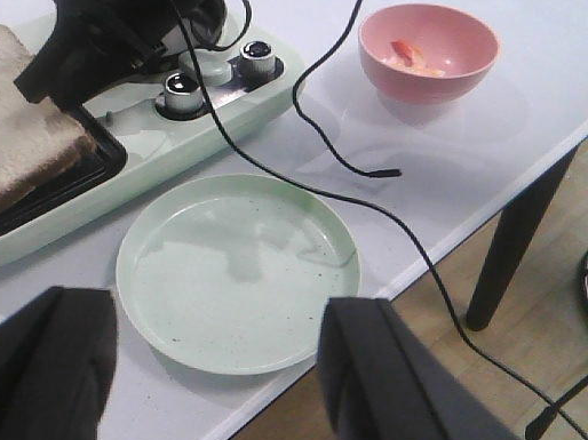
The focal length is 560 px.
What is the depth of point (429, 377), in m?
0.09
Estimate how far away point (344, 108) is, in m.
0.58
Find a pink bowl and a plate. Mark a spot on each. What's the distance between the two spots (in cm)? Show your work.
Pink bowl: at (457, 44), depth ~ 59.5 cm
Plate: at (233, 262), depth ~ 44.8 cm
Difference in the image plane ~ 32.0 cm
Depth difference = 59.5 - 44.8 = 14.7 cm
Distance = sqrt(difference in the image plane**2 + depth difference**2) = sqrt(32.0**2 + 14.7**2) = 35.2 cm
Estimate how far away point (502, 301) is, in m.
1.29
